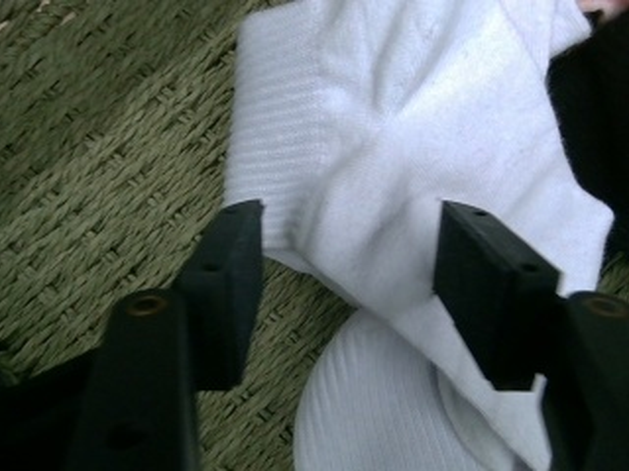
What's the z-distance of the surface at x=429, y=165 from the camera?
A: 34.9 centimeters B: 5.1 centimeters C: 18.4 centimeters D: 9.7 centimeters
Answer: D
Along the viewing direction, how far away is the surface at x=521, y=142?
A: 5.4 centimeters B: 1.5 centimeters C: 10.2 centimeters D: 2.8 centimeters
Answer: C
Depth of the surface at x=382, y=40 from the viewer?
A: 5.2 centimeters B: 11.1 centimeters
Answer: B
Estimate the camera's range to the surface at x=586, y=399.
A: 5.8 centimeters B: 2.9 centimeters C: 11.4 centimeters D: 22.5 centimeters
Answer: A
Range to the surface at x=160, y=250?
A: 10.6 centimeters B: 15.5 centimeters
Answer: B
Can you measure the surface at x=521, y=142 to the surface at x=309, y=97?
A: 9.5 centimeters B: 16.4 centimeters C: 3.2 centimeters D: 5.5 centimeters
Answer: D
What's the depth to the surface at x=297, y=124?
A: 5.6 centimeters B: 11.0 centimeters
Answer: B
